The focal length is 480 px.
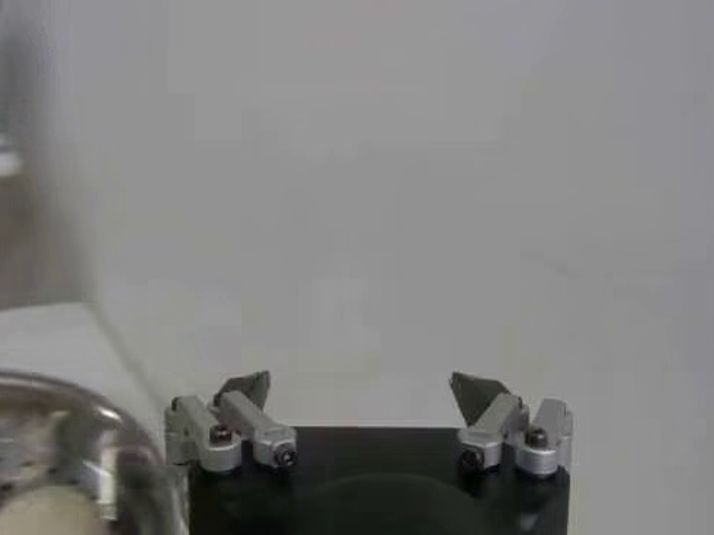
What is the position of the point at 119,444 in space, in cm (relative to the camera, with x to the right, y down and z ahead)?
(-19.3, 14.4, 37.8)

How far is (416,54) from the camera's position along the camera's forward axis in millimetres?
386

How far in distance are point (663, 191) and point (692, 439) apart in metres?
0.14

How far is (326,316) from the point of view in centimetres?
47.0

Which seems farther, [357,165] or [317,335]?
[317,335]

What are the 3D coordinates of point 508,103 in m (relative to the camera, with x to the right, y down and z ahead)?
(0.107, -0.115, 0.340)

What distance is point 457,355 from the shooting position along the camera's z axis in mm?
373

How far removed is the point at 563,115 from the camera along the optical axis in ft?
1.04

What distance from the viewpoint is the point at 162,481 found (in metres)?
0.35

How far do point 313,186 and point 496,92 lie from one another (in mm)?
194

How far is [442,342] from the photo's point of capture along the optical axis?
1.251 feet

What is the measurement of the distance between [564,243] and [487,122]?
10.4cm

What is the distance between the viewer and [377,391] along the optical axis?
1.420 feet

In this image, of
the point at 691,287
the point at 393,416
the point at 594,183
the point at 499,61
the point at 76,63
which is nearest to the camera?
the point at 691,287

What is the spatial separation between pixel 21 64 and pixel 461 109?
1.06 m

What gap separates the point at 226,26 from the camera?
21.52 inches

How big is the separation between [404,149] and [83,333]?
0.65 meters

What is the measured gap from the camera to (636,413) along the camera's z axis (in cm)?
29.2

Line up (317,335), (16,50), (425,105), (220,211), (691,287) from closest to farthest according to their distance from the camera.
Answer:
(691,287), (425,105), (317,335), (220,211), (16,50)

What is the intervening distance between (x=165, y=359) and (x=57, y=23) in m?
0.66

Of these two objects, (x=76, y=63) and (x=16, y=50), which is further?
(x=16, y=50)

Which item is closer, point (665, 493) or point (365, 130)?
point (665, 493)

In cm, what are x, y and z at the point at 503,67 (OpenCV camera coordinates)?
(10.4, -14.2, 34.0)
